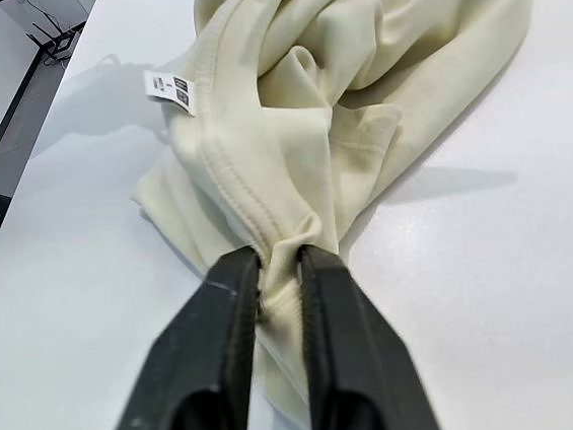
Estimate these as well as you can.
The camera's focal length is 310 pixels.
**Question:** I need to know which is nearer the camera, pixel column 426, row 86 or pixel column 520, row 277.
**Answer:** Pixel column 520, row 277

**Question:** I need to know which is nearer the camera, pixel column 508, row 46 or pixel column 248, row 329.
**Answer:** Pixel column 248, row 329

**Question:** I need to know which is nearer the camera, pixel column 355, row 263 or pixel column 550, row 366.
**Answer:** Pixel column 550, row 366

